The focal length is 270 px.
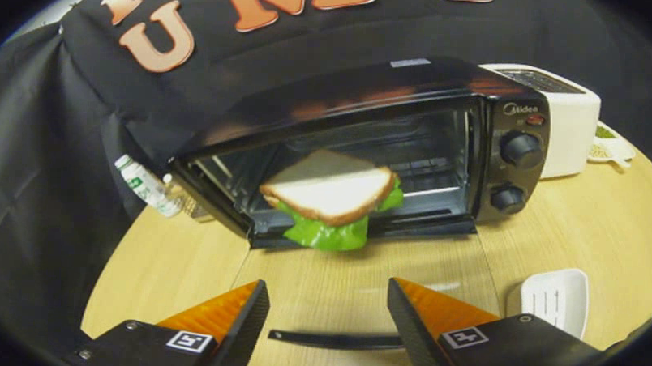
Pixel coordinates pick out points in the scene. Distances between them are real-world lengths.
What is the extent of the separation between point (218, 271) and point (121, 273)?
342 mm

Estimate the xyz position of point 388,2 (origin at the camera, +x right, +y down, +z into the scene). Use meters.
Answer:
(0.148, -0.509, 0.486)

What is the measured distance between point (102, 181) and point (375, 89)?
1360 mm

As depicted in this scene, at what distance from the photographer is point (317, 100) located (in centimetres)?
25.9

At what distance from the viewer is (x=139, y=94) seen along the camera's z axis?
786 millimetres

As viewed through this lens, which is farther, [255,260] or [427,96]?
[255,260]

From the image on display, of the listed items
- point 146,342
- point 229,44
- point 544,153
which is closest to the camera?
point 146,342

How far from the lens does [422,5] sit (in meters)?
0.47

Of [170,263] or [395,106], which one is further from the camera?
[170,263]

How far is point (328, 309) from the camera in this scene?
249 millimetres

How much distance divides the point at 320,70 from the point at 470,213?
597 mm

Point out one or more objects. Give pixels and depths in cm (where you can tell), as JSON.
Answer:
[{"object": "green lettuce", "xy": [327, 235], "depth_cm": 26.5}, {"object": "toaster oven", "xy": [369, 151]}, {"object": "counter", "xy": [612, 231]}, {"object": "oven knobs", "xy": [519, 149], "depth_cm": 16.3}, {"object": "rack", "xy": [430, 171]}]

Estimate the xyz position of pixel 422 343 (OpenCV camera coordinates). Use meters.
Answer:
(0.035, 0.067, 0.075)

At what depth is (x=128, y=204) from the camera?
105.5 centimetres

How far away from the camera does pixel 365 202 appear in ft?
0.84

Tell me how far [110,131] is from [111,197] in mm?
388

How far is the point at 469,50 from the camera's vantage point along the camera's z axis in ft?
1.76

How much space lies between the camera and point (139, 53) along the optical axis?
25.13 inches
